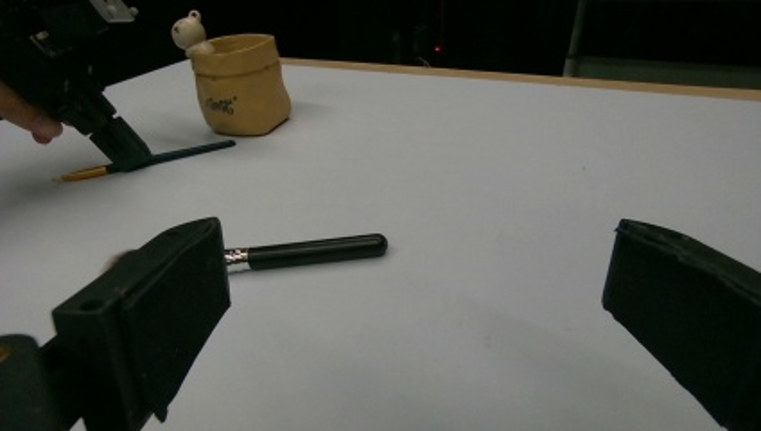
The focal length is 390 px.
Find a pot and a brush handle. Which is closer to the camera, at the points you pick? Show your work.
Pot: at (243, 85), depth ≈ 33.6 cm
Brush handle: at (309, 252), depth ≈ 20.5 cm
Comparison: 20.5 < 33.6
Answer: brush handle
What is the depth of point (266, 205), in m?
0.27
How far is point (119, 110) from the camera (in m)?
0.47
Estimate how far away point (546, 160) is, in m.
0.28
